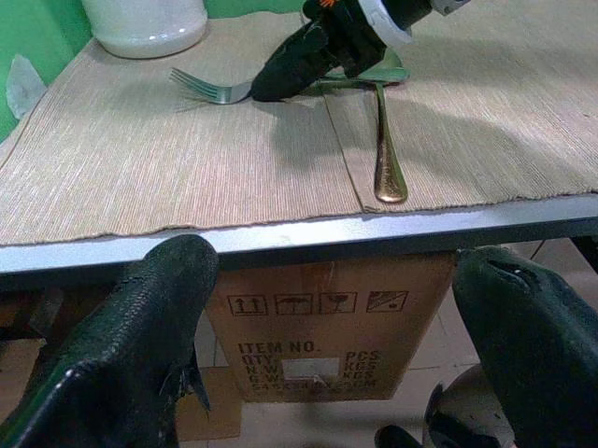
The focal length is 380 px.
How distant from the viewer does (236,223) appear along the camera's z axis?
0.721 feet

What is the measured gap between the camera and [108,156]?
26.3 cm

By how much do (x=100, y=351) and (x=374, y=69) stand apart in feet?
1.018

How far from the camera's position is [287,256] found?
0.695 ft

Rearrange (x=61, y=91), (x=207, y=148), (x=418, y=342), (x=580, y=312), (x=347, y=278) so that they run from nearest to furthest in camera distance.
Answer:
(x=580, y=312)
(x=207, y=148)
(x=61, y=91)
(x=347, y=278)
(x=418, y=342)

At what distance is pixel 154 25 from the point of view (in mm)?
342

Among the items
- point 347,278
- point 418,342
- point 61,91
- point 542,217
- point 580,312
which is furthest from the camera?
point 418,342

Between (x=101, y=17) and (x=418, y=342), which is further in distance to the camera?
(x=418, y=342)

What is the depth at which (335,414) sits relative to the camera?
0.784 metres

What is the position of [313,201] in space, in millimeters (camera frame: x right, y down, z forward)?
(7, -14, 230)

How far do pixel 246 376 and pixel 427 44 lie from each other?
625mm

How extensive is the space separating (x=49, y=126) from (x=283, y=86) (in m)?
0.181

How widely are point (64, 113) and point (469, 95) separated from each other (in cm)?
32.3

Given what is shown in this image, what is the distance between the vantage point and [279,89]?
287mm

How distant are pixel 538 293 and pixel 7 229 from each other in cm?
26.4

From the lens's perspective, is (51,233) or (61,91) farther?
(61,91)

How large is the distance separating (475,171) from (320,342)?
409 mm

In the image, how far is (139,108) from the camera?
0.302 m

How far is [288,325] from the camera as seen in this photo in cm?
53.4

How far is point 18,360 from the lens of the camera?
0.325 meters

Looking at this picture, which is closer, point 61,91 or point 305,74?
point 305,74

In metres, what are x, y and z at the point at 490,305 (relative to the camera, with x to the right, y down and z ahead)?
(0.041, 0.018, 0.083)

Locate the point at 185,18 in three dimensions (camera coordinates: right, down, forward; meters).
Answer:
(-0.111, -0.197, 0.357)
